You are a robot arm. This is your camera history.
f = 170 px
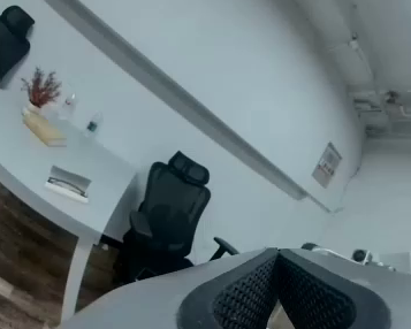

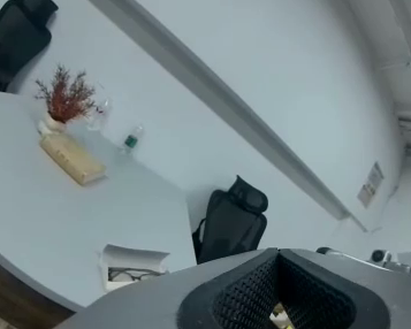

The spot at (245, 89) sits 1.06 m from the camera.
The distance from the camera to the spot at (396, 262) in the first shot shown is 0.10 m.
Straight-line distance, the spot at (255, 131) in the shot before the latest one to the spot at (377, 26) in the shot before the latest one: 1.75 m.
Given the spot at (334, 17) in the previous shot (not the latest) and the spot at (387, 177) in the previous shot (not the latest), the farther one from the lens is the spot at (387, 177) in the previous shot (not the latest).
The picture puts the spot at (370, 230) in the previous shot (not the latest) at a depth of 1.47 m.
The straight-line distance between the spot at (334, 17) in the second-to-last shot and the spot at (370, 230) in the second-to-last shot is 2.70 m.
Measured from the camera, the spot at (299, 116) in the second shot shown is 1.16 m away.
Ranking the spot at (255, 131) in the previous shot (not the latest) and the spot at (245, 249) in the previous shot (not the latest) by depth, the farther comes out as the spot at (245, 249) in the previous shot (not the latest).
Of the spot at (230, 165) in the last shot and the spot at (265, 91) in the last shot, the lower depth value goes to the spot at (265, 91) in the last shot.
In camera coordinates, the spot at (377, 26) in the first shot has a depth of 0.88 m.
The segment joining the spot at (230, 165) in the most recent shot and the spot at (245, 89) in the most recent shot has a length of 0.55 m.
